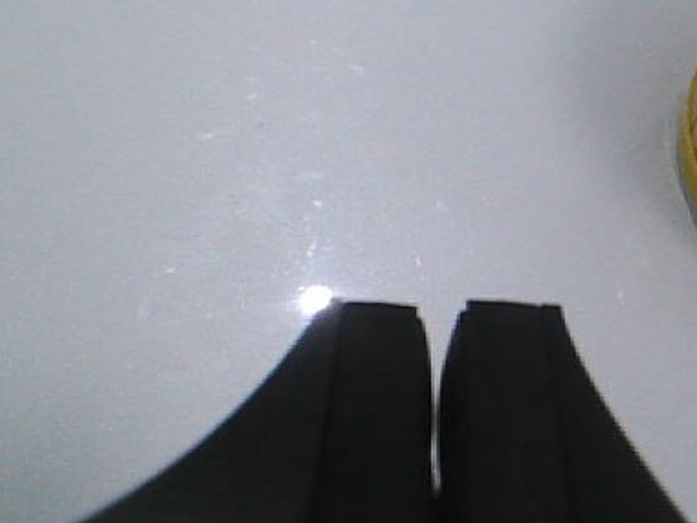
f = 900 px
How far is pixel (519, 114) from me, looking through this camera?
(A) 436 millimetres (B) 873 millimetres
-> A
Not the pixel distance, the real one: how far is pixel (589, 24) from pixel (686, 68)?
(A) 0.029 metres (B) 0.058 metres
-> B
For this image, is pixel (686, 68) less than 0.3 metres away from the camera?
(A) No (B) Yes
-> A
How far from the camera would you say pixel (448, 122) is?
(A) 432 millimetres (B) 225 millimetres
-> A
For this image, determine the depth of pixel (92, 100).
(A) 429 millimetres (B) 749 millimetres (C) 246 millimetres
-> A
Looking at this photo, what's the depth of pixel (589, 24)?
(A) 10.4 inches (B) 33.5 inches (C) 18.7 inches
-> C
